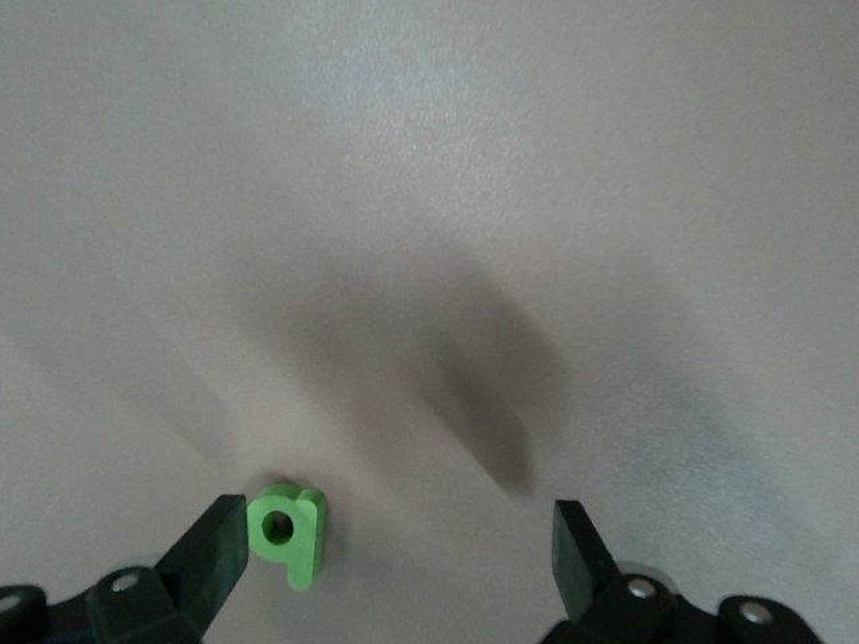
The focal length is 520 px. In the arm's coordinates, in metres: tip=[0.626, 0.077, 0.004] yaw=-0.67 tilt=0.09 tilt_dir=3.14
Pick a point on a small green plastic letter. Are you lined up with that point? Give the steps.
Small green plastic letter: pixel (287, 515)
Going straight down, the gripper lands at: (404, 512)
Gap right in the image ≈ -0.040 m
Gap up in the image ≈ -0.002 m
Image right, in the arm's axes = (cos(yaw), sin(yaw)) = (cos(-0.67), sin(-0.67)) = (0.784, -0.621)
Image up, in the arm's axes = (-sin(yaw), cos(yaw)) = (0.621, 0.784)
Move = gap right × image right + gap up × image up = -0.040 × (0.784, -0.621) + (-0.002) × (0.621, 0.784) = (-0.033, 0.023) m
Goal = tip + move = (0.626, 0.077) + (-0.033, 0.023) = (0.593, 0.100) m
Distance to move = √((-0.033)² + 0.023²) = 0.040 m
Lined up (within 0.02 m)? 0.040 ≥ 0.02, so no
